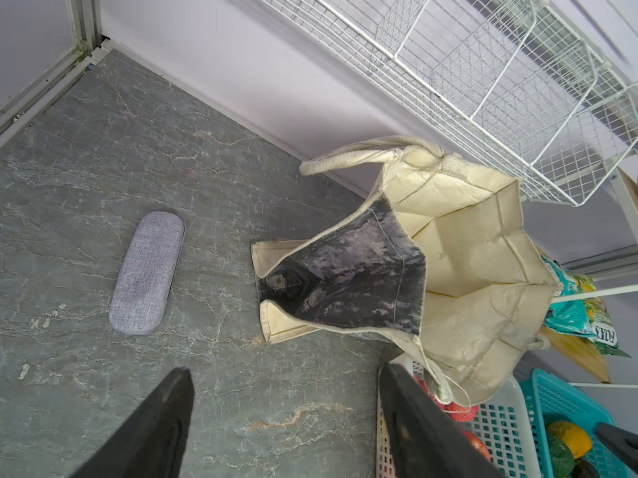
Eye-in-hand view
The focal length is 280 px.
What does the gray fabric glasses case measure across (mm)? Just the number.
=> 65
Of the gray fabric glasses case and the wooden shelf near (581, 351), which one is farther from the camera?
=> wooden shelf
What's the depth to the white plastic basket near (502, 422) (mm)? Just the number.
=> 475
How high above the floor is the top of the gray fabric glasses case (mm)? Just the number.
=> 39
